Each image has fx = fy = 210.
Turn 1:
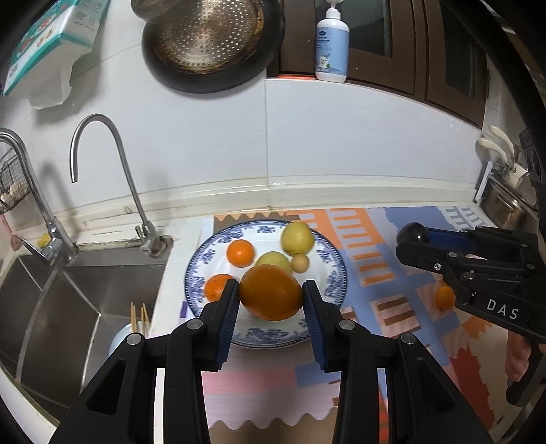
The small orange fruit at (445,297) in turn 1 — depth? 0.20 metres
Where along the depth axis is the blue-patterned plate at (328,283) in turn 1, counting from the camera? 0.26 metres
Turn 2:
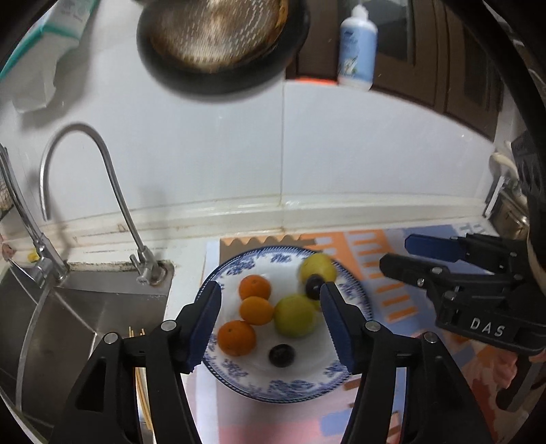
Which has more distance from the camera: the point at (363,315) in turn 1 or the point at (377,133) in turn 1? the point at (377,133) in turn 1
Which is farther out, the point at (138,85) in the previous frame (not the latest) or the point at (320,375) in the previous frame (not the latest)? the point at (138,85) in the previous frame (not the latest)
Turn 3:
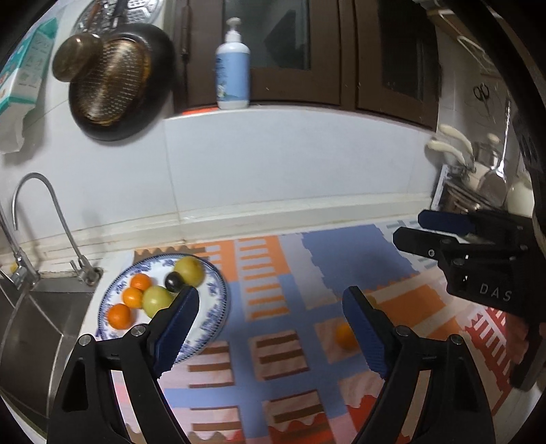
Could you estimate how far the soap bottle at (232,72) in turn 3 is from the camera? 0.27 metres
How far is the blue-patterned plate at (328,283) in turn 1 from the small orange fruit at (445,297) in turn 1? 0.18 metres
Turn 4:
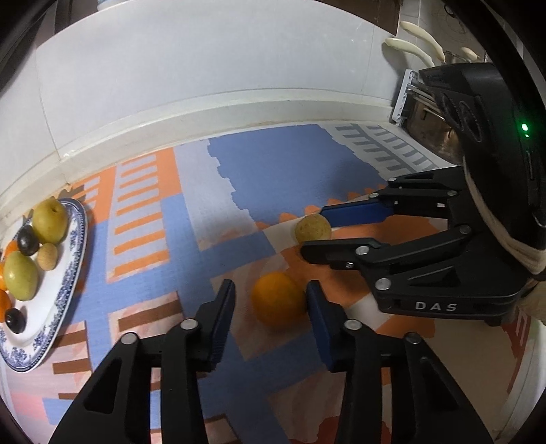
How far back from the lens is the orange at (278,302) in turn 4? 0.11 metres
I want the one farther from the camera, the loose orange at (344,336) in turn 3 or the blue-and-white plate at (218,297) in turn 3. the blue-and-white plate
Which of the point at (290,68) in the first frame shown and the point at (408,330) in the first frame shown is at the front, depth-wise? the point at (408,330) in the first frame shown
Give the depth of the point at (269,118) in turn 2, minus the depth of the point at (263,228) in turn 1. -0.08 metres
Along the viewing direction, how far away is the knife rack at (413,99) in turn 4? 0.34 metres
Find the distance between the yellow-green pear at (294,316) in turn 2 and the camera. 0.20 metres
